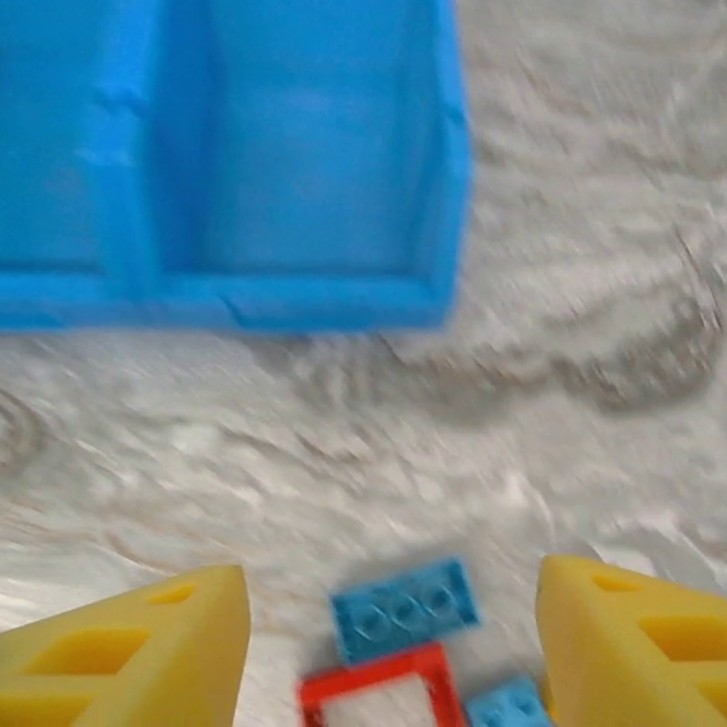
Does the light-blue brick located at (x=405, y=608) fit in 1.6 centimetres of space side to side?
no
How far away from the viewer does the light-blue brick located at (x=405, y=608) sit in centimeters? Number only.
26.6
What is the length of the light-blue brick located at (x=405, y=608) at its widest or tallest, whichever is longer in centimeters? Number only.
6.3
